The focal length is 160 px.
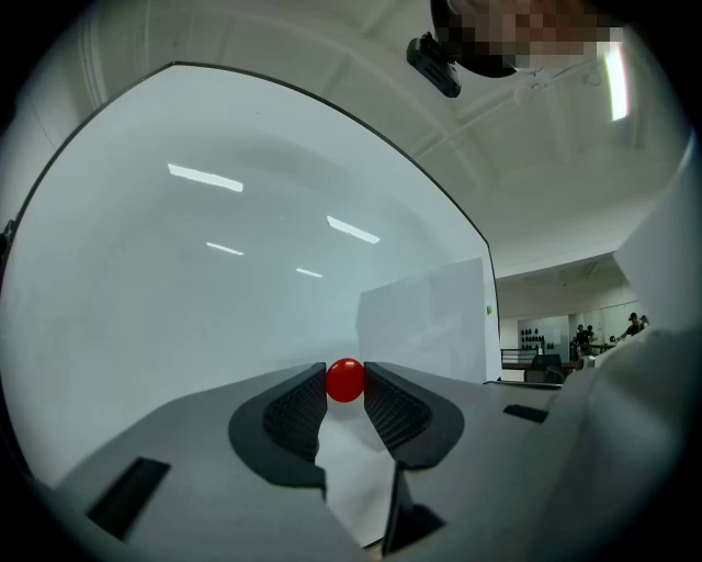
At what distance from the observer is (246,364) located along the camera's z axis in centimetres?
11.3

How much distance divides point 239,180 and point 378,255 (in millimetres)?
182

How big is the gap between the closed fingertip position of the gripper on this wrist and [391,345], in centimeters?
9.9

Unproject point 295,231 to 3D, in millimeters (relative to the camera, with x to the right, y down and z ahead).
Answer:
(-56, -50, 158)

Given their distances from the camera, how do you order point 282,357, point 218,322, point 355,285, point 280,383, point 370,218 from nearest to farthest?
point 280,383 → point 218,322 → point 282,357 → point 355,285 → point 370,218

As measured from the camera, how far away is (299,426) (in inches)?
2.74

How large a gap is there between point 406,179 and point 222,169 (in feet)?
1.05

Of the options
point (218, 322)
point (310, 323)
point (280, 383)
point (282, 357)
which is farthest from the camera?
point (310, 323)

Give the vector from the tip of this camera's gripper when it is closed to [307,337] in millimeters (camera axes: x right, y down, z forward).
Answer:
(-48, -1, 35)

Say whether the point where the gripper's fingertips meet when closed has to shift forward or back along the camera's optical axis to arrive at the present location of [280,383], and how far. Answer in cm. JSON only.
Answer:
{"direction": "back", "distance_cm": 3.9}

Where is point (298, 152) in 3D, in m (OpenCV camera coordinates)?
(-0.068, -0.167, 0.177)

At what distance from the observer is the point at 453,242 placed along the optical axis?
1.198ft

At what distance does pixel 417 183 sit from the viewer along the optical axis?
32.8 centimetres

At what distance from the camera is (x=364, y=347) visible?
175mm

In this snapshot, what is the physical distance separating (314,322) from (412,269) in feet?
0.56

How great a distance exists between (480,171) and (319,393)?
3.16 metres

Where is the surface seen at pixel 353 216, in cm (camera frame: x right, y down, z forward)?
(0.3, -8.2, 20.3)

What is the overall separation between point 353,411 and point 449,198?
56.6 cm

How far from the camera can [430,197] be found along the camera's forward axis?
35.0 centimetres

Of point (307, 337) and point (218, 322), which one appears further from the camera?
point (307, 337)

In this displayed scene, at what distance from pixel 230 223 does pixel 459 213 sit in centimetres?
57.9

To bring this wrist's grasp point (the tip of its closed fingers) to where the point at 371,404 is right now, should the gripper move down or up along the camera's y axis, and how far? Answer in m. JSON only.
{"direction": "down", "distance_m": 0.032}

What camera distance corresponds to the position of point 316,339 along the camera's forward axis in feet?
0.49

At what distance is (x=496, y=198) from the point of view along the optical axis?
2116 millimetres

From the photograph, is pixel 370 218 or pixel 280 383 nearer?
pixel 280 383

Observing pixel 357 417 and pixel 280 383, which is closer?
pixel 280 383

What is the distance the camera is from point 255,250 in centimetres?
13.4
